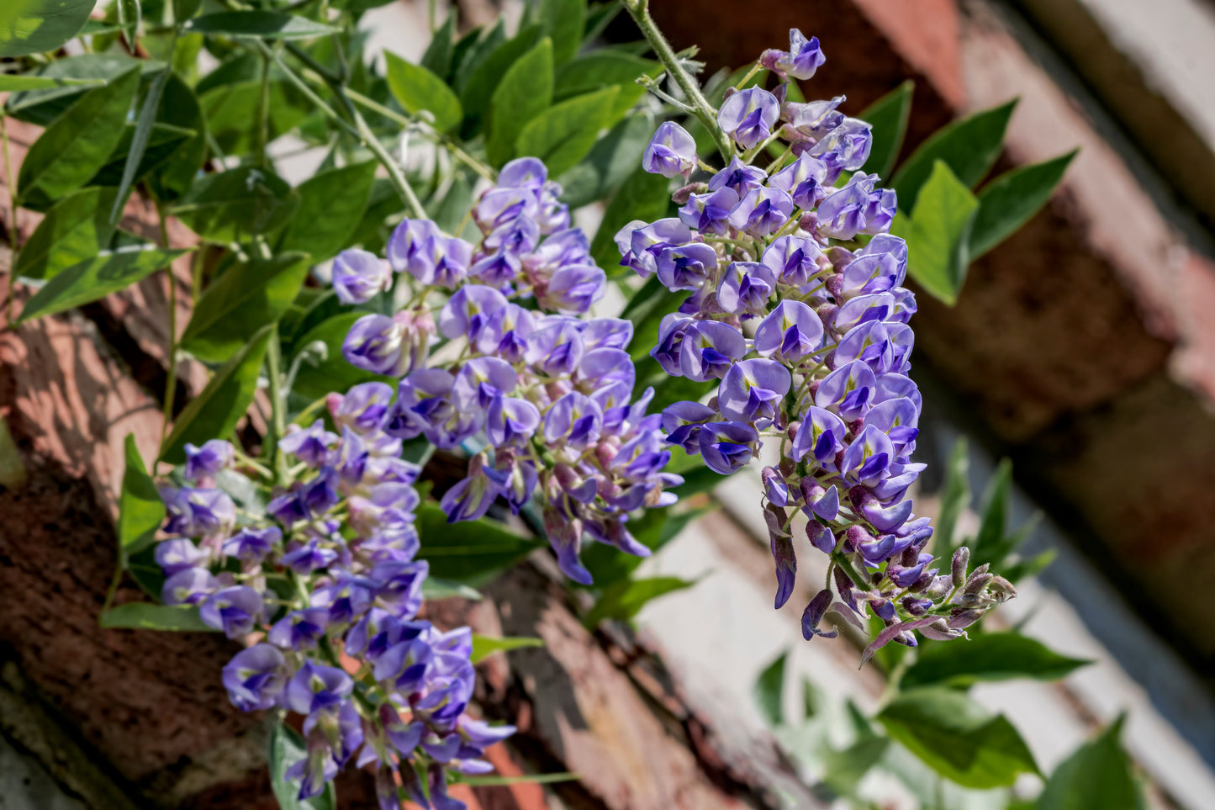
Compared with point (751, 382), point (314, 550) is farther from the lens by 50 mm.
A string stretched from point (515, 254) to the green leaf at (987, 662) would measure 245 mm.
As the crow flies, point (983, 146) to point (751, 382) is 219 mm.
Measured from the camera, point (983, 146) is 505 mm away.
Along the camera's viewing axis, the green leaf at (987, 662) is 530 mm out.
